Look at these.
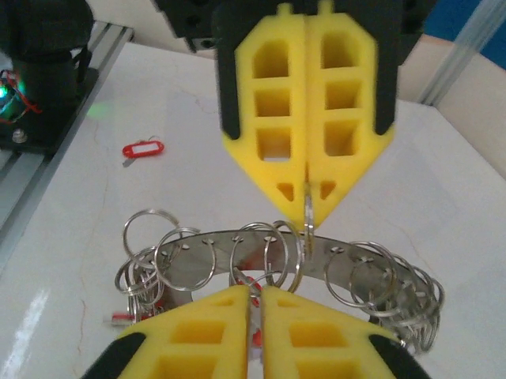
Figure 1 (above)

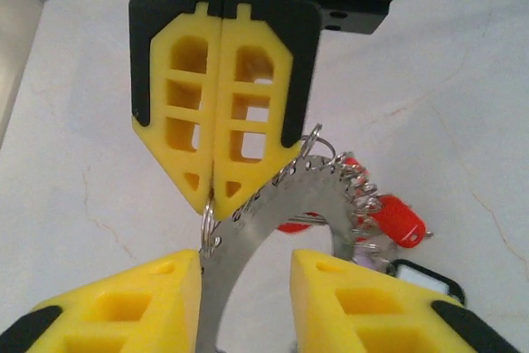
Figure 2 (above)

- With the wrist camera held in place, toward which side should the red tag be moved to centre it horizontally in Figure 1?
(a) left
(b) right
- (b) right
